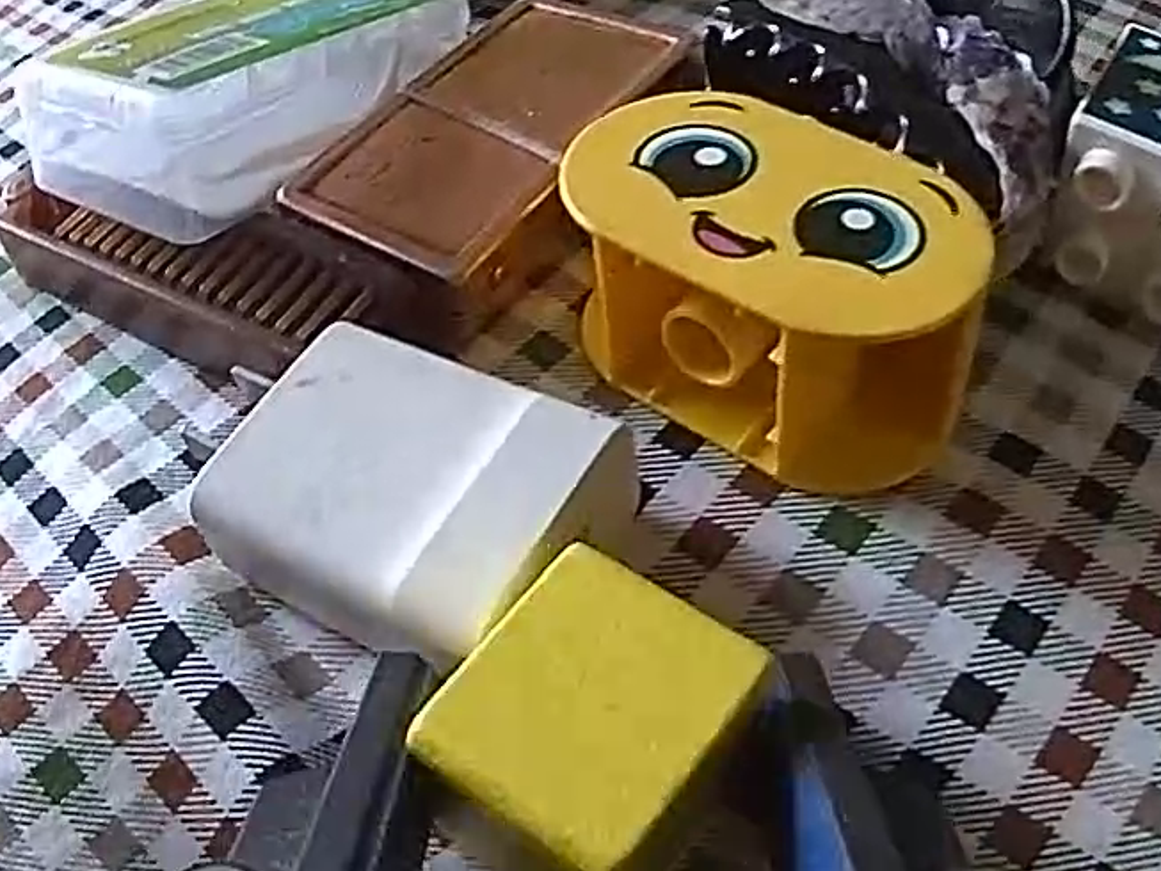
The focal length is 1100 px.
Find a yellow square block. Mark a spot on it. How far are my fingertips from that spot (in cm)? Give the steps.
Where the fingertips would meet: pixel (598, 703), depth ~ 12.9 cm
Yellow square block: pixel (591, 715), depth ~ 9.9 cm
Ahead = object depth - fingertip depth = 9.9 - 12.9 = -3.0 cm
Right of the fingertips ~ -0.1 cm
Down from the fingertips ~ -0.7 cm
Distance = sqrt(ahead**2 + right**2 + down**2) = sqrt((-3.0)**2 + (-0.1)**2 + (-0.7)**2) = 3.1 cm
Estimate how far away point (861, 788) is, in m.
0.089
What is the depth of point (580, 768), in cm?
9.6
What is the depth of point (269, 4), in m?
0.197
